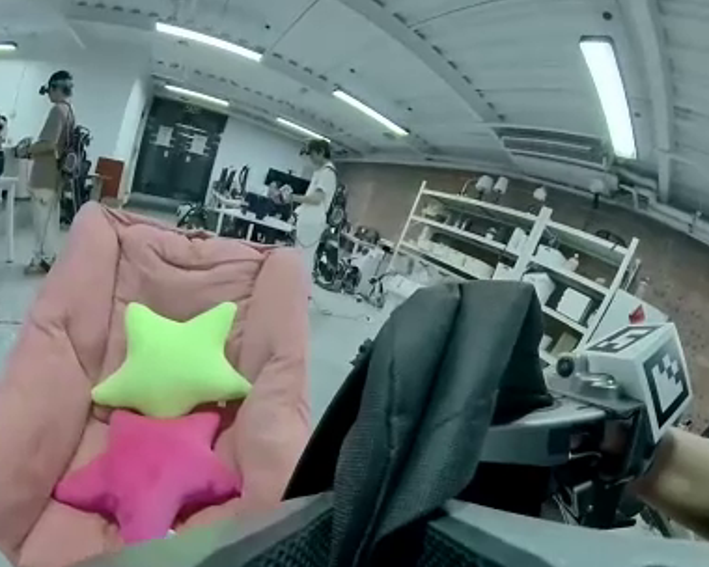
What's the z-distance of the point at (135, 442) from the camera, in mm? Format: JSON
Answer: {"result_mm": 429}
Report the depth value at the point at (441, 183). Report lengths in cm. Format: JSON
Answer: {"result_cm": 439.3}
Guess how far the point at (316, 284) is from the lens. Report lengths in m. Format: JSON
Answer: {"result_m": 4.109}
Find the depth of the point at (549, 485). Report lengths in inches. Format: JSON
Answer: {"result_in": 5.4}
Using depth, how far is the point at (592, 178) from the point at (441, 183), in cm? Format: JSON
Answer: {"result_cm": 219.1}
